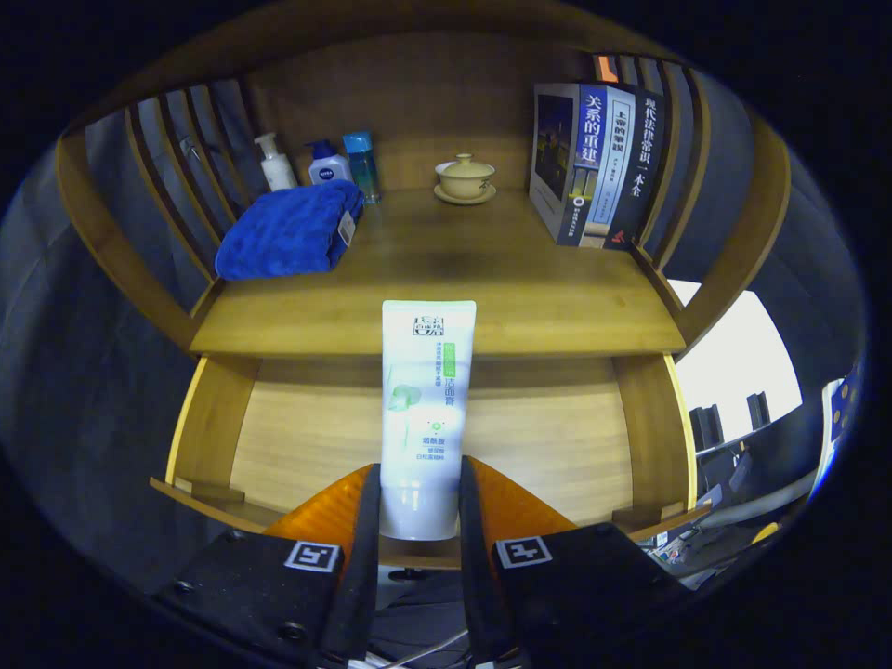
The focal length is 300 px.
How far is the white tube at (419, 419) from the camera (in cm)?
14.1
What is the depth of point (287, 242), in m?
0.318
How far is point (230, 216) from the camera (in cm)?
34.5
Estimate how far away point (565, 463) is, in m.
0.315
